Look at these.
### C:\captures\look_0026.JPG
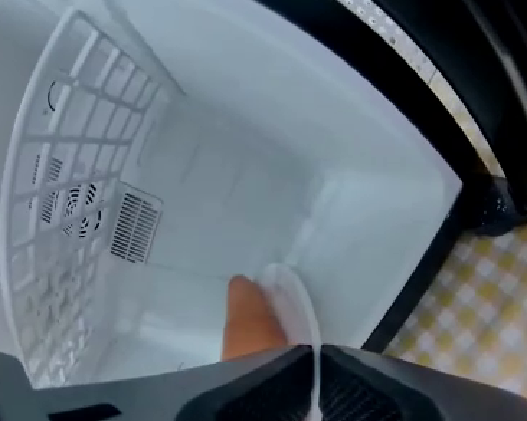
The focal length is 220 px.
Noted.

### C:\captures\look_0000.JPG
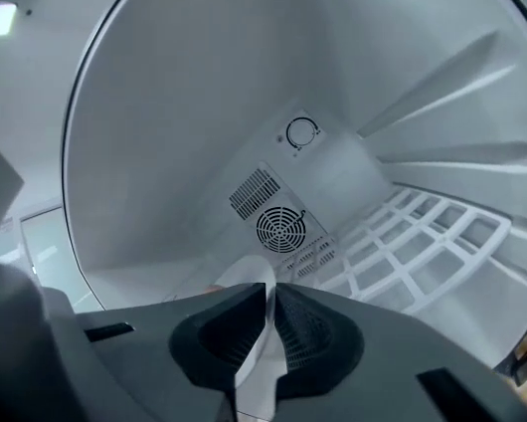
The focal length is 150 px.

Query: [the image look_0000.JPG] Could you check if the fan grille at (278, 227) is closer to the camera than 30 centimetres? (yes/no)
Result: yes
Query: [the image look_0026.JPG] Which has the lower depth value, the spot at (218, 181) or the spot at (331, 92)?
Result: spot at (331, 92)
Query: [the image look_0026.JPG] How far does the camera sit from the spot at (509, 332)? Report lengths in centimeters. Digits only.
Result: 5.6
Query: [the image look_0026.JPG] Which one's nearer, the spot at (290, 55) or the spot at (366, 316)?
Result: spot at (290, 55)
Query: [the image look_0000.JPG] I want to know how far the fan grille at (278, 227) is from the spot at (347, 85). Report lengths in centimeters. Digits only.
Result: 20.7
